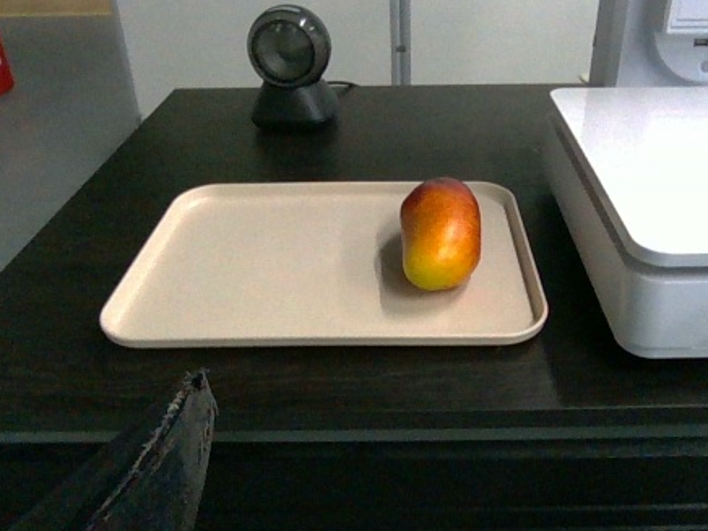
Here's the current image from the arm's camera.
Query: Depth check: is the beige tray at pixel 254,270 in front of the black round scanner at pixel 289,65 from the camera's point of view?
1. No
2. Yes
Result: 2
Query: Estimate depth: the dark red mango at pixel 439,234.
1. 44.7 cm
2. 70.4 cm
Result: 1
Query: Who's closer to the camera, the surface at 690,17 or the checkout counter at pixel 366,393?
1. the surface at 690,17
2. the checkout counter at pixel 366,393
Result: 2
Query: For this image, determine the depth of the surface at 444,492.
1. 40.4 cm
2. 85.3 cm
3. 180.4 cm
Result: 1
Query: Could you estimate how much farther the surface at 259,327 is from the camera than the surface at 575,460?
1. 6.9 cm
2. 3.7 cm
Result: 1
